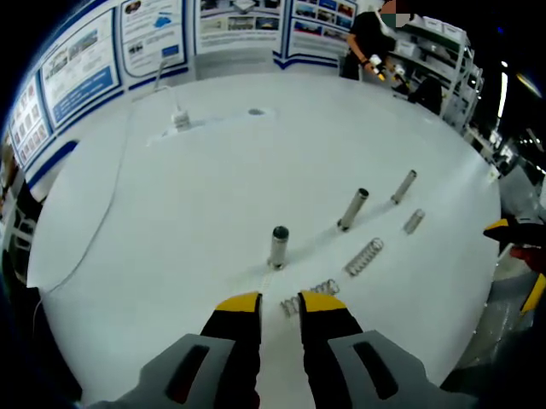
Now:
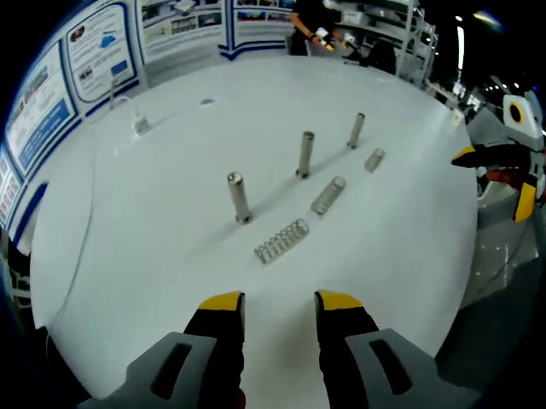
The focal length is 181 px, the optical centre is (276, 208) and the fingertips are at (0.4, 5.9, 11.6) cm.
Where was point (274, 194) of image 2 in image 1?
[311, 243]
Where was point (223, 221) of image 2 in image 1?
[253, 261]
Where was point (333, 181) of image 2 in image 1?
[372, 242]
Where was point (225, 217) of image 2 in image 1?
[256, 257]
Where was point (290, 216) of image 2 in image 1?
[323, 273]
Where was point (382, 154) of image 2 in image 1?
[422, 215]
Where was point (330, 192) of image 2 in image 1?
[367, 253]
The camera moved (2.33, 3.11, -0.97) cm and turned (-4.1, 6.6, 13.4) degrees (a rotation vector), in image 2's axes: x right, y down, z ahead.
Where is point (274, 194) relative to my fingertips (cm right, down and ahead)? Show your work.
Same point in image 1: (311, 243)
Lens distortion: small
With the camera's turn undone = (311, 243) rotated by (4.1, -6.6, -13.4) degrees = (295, 223)
Parallax in y = 223 - 194 = 29 px
Pixels from centre = 223 - 208 = 15 px
Depth = (focal length * move down - pixels from centre * move ahead) / parallax = (181 * 3.11 - 15 * (-0.97)) / 29 = (562.91 - (-14.55)) / 29 = 577.46 / 29 = 19.9 cm
Right of the camera = (x - centre x) * depth / focal length = (274 - 276) * 19.9 / 181 = -0.2 cm
Down from the camera = (y - centre y) * depth / focal length = (194 - 208) * 19.9 / 181 = -1.5 cm
From the fingertips = (right, down, depth) - fingertips = (-0.2, -1.5, 19.9) - (0.4, 5.9, 11.6) = (-0.6, -7.4, 8.3) cm
Is that point where the fingertips would close? no
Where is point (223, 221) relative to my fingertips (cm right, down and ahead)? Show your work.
Same point in image 1: (253, 261)
Lens distortion: small
With the camera's turn undone = (253, 261) rotated by (4.1, -6.6, -13.4) degrees = (244, 254)
Parallax in y = 254 - 221 = 33 px
Pixels from centre = 254 - 208 = 46 px
Depth = (focal length * move down - pixels from centre * move ahead) / parallax = (181 * 3.11 - 46 * (-0.97)) / 33 = (562.91 - (-44.62)) / 33 = 607.53 / 33 = 18.4 cm
Right of the camera: about -5.6 cm
Down from the camera: about 1.4 cm
From the fingertips = (right, down, depth) - fingertips = (-5.6, 1.4, 18.4) - (0.4, 5.9, 11.6) = (-6.0, -4.5, 6.8) cm
Is that point where the fingertips would close? no
